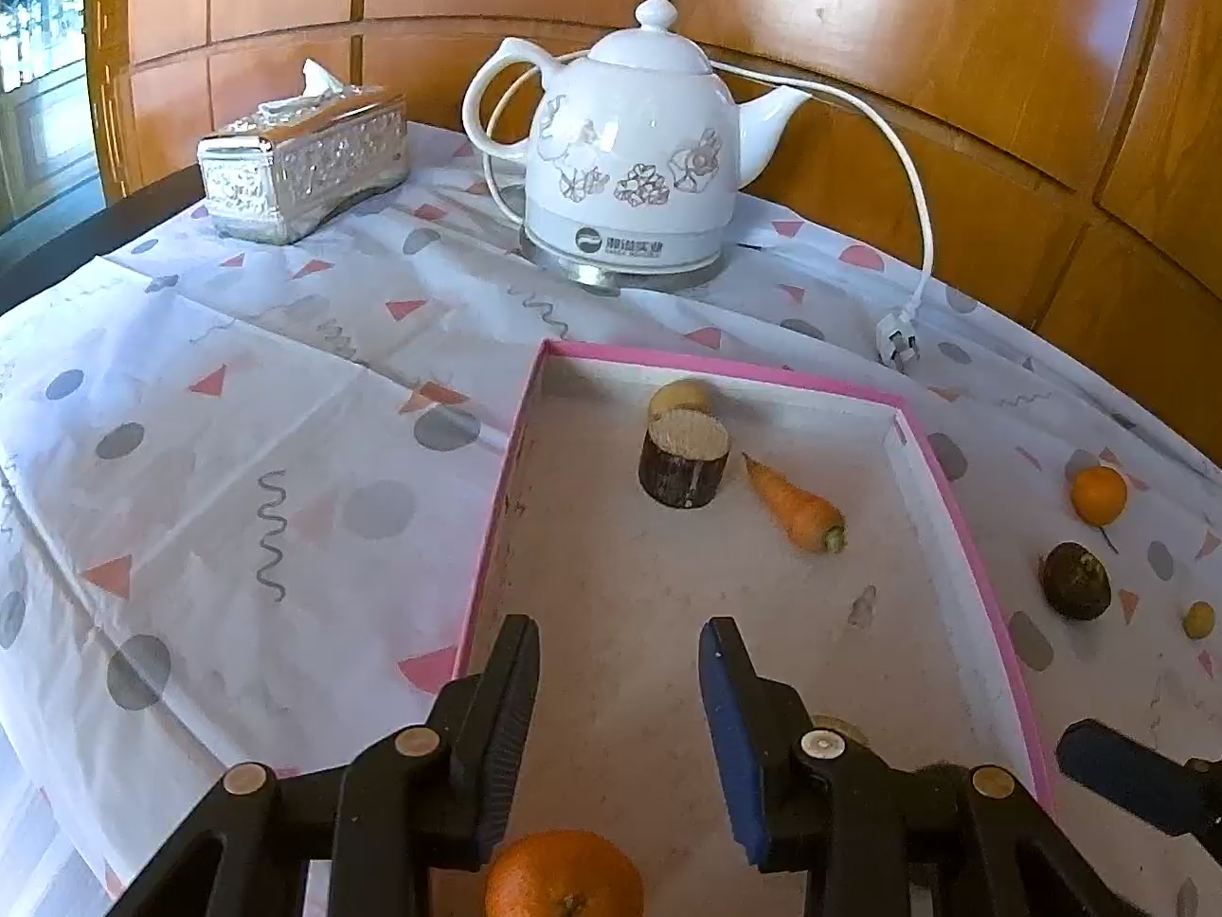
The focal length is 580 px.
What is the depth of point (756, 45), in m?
0.37
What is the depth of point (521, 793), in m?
0.15
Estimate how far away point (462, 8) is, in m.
0.43
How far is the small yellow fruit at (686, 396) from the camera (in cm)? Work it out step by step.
Actual span ≈ 2.8 cm
Endpoints: (649, 403), (710, 393)
Apparent span = √((710 - 649)² + (403 - 393)²) = 62 px
Depth = focal length × actual span / apparent span = 580 × 2.8 / 62 = 26.2 cm
